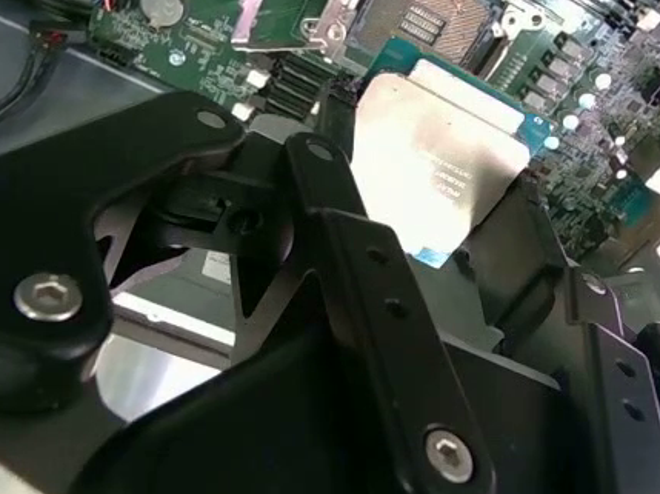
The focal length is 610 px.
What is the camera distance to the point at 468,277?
1.077ft

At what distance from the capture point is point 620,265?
0.328 metres

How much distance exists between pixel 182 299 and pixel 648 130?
0.251m

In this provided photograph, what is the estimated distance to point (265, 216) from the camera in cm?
10.9

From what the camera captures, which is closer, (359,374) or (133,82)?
(359,374)

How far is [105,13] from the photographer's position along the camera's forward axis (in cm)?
29.5

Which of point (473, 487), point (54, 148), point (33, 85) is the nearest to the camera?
point (473, 487)

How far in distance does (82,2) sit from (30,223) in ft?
0.930

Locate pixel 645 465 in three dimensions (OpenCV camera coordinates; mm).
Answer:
(39, 27, 75)

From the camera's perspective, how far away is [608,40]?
0.918 feet

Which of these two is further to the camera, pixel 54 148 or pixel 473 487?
pixel 54 148

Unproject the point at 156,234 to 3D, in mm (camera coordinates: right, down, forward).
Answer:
(-29, -2, 104)

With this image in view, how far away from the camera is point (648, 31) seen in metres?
0.257

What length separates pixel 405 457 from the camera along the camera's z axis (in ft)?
0.200

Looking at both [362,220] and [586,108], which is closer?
[362,220]

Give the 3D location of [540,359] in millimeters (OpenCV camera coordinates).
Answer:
(38, 20, 108)

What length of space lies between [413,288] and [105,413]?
0.041m

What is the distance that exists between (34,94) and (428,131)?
18.9 centimetres

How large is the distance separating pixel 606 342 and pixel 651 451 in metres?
0.021

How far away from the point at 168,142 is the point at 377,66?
58 millimetres

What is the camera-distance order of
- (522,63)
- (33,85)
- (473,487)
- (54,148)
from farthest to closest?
(522,63), (33,85), (54,148), (473,487)

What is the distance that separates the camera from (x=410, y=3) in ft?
0.904

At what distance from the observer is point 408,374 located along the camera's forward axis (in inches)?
2.76
